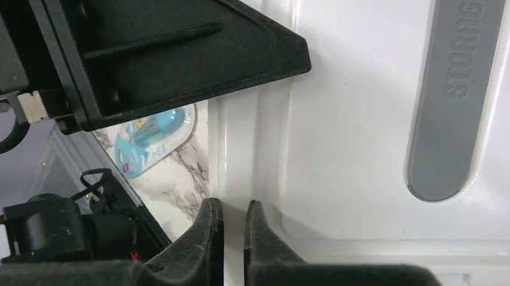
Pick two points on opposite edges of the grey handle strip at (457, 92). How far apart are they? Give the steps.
True span ≈ 3.5 cm
Endpoints: (420, 86), (485, 98)
Span in pixels = √((485 - 420)² + (98 - 86)²) = 66 px
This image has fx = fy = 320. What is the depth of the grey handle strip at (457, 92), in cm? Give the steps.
Depth = focal length · true span / span in pixels = 320 · 3.5 / 66 = 17.0 cm
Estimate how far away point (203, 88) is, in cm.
12.0
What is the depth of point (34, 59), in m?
0.103
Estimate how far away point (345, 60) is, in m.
0.163
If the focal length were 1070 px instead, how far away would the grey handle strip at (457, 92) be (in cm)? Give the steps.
Depth = focal length · true span / span in pixels = 1070 · 3.5 / 66 = 56.7 cm
